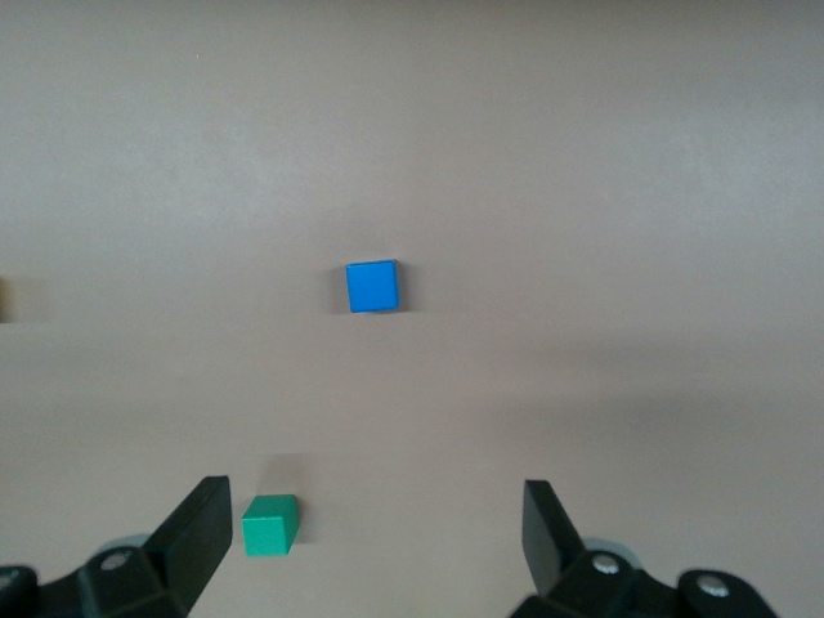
<question>Want the green cube @ (268, 525) farther from the image centre? Push it from which side, right or left?</question>
<answer>Right.</answer>
<question>Splitting the image down the middle and listing items per half, on which half's list, right or left, does the green cube @ (268, 525) appear?</question>
<answer>Left.</answer>
